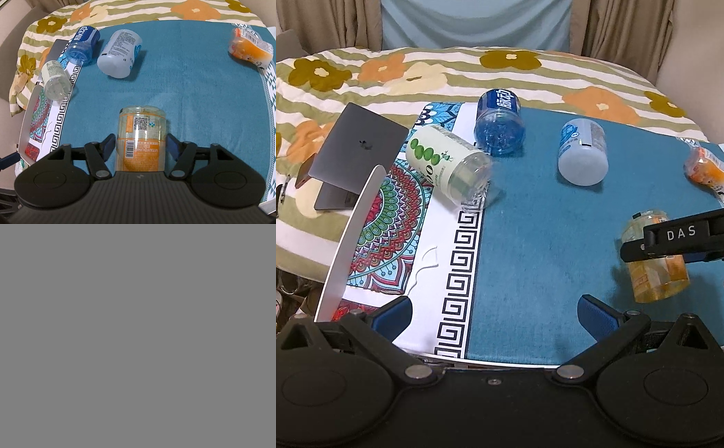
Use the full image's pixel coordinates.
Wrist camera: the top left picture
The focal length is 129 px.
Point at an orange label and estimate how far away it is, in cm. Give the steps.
Position in the image: (143, 161)
Opposite edges: (124, 154), (158, 156)
Size in pixels = sqrt((158 - 124)^2 + (156 - 154)^2) = 34 px
Actual size ≈ 3.1 cm
Depth = focal length * actual size / size in pixels = 129 * 3.1 / 34 = 11.8 cm
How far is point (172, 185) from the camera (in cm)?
4.8
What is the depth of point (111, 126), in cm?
20.2
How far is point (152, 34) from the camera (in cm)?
25.5
